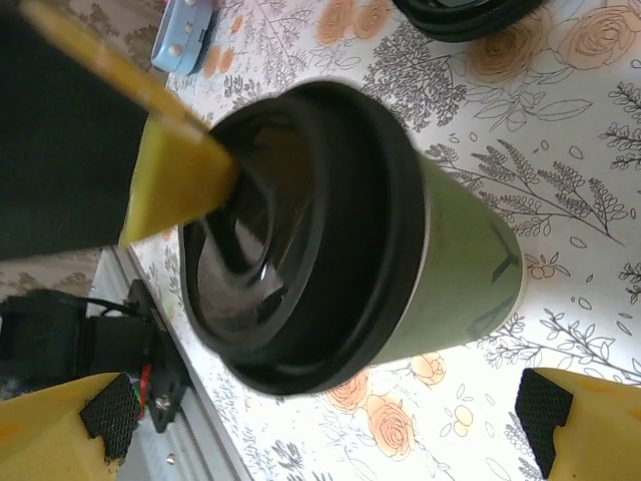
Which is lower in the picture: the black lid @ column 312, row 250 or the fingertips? The fingertips
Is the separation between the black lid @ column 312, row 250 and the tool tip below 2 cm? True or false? False
